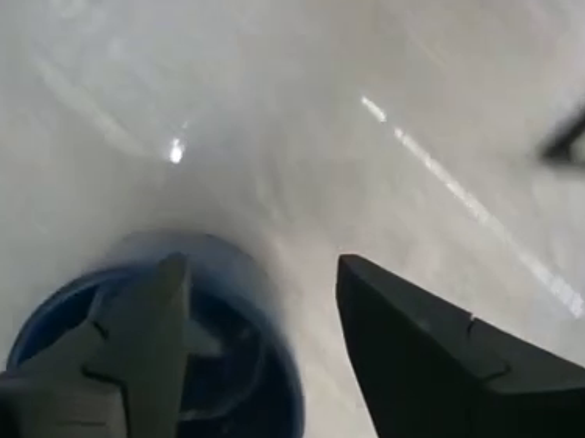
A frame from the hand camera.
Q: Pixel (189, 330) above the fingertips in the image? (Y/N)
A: N.
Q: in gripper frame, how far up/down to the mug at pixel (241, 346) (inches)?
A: Down by 3.6 inches.
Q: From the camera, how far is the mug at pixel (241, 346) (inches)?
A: Around 9.1 inches.
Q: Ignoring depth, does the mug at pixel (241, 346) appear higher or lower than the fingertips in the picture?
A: Lower.
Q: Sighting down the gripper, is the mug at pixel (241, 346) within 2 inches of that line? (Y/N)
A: N.
